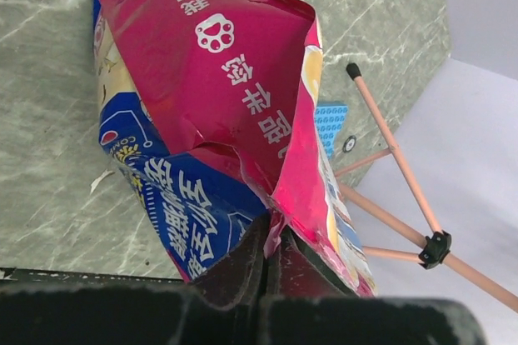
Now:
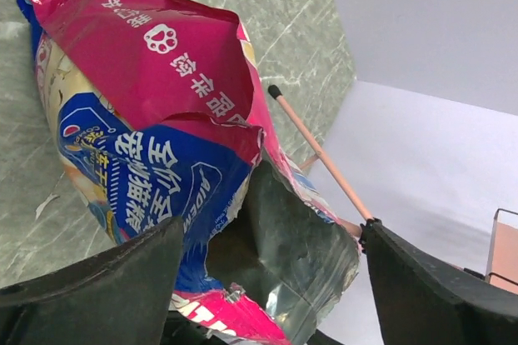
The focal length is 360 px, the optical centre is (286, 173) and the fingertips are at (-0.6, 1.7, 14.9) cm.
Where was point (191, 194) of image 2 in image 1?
[230, 241]
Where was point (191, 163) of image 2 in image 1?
[228, 211]
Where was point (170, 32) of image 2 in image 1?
[227, 26]
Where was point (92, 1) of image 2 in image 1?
out of view
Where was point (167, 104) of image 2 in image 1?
[211, 121]
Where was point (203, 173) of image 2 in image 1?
[242, 224]
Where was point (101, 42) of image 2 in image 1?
[149, 32]
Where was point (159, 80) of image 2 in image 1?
[205, 88]
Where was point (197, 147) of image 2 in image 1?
[234, 194]
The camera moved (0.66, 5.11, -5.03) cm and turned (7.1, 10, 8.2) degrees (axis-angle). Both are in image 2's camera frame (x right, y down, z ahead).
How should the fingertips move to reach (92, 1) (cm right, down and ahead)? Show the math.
Match in image 1: out of view, so can't triangulate
Estimated depth ≈ 28.6 cm
Right of the camera ≈ -15.7 cm
Down from the camera ≈ -13.8 cm
From the fingertips = (right, down, depth) - fingertips = (-15.7, -13.8, 28.6) - (-0.6, 1.7, 14.9) = (-15.1, -15.5, 13.7) cm
Between the fingers? no
